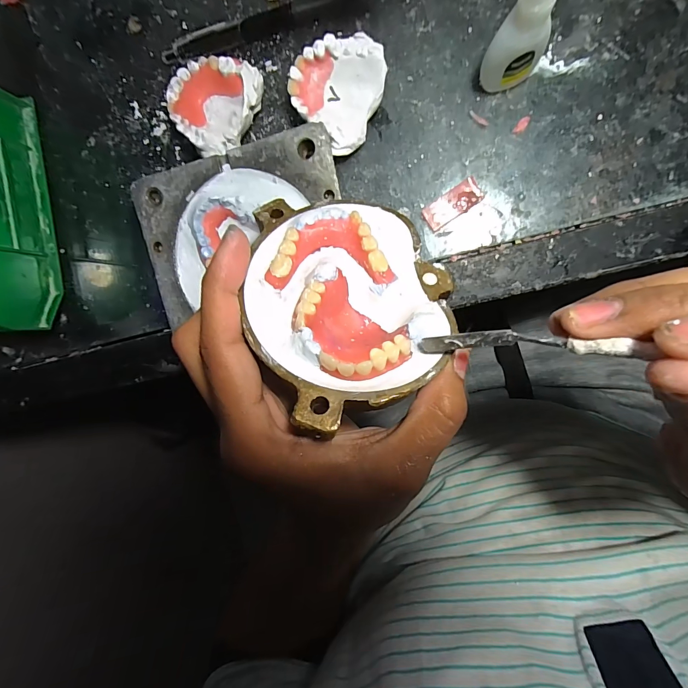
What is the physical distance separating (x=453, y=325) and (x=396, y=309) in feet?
0.093

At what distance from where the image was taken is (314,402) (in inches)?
5.59

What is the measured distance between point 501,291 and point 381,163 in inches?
4.70

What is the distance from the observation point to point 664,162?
21.2 cm

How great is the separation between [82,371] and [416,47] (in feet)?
1.124

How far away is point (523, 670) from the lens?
18.6cm

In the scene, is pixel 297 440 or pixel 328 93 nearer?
pixel 297 440

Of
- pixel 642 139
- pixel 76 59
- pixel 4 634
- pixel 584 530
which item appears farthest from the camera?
pixel 4 634

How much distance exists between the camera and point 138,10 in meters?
0.259

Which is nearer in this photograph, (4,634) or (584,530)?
(584,530)

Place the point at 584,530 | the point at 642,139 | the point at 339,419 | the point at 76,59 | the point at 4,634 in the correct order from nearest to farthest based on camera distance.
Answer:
the point at 339,419, the point at 642,139, the point at 584,530, the point at 76,59, the point at 4,634

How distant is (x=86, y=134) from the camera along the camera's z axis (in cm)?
27.6

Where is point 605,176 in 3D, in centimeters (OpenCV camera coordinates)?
(16.8, -10.7, 21.9)

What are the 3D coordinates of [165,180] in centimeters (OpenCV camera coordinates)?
(-10.7, -10.0, 22.7)

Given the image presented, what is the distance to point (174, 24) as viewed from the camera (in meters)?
0.255

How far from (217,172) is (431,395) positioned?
0.605 ft

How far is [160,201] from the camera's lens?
0.756 feet

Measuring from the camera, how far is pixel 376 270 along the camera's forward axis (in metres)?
0.171

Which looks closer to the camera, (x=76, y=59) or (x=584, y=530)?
(x=584, y=530)

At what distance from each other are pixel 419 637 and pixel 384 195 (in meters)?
0.279

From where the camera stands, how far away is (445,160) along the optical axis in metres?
0.234

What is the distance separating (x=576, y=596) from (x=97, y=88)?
18.27 inches

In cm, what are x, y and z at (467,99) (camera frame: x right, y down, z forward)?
(8.1, -15.9, 22.8)
